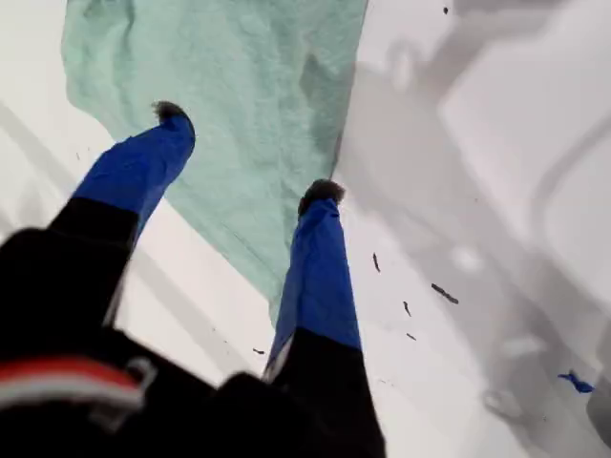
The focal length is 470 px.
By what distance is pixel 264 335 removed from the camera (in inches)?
13.91
